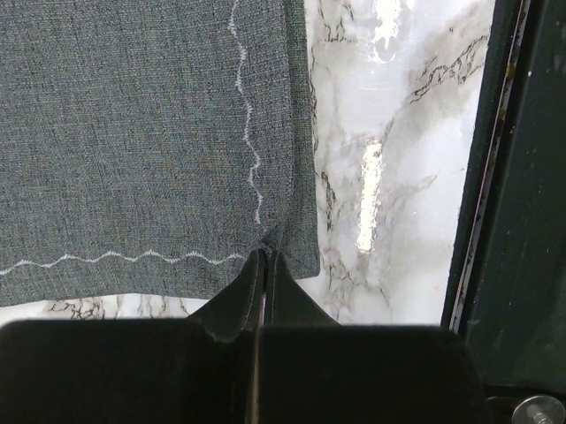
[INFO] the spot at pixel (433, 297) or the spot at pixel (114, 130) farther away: The spot at pixel (433, 297).
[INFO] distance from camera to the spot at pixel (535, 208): 17.4cm.
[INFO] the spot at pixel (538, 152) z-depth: 16.7cm.
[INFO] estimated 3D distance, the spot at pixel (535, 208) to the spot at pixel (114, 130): 21.2cm.
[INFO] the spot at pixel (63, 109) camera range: 16.2cm.
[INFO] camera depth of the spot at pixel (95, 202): 17.4cm.
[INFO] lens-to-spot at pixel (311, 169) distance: 17.0cm.
